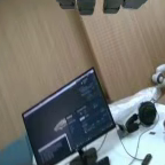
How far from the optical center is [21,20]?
2.602 meters

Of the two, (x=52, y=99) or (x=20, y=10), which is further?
(x=20, y=10)

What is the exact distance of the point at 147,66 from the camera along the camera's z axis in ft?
9.006

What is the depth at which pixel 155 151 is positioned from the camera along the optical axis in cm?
78.1

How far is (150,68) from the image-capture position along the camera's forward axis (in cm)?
275.6

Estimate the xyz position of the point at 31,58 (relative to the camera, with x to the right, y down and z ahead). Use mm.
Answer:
(-867, -301, 2626)

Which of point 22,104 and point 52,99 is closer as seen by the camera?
point 52,99

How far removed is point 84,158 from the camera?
3.393 ft

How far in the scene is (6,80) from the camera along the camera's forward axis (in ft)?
8.511

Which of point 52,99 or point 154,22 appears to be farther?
point 154,22

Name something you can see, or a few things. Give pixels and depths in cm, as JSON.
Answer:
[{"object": "black monitor", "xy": [69, 116], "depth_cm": 102.4}, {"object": "wood-panelled wall", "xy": [15, 56], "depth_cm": 260.1}]

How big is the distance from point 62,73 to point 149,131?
192.1 centimetres

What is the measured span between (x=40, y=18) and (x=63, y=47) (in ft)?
1.765

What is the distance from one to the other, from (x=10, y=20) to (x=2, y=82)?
819mm

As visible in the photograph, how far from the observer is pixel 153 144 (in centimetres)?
83.4

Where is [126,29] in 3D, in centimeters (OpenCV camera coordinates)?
(75.3, -68.9, 269.2)

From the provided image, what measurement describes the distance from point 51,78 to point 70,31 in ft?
2.280

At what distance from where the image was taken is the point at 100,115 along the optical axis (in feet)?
3.326
